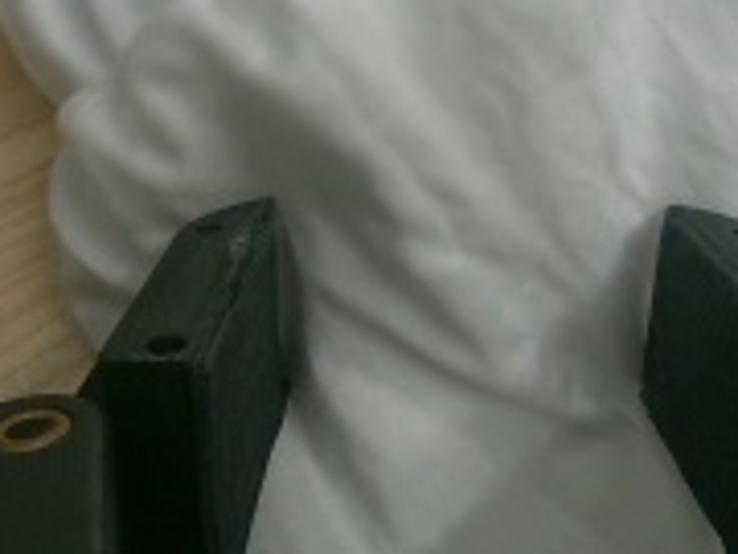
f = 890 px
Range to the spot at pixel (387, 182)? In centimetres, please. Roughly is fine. 10 cm
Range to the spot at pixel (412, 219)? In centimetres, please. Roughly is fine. 10 cm
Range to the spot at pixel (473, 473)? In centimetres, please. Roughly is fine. 9 cm
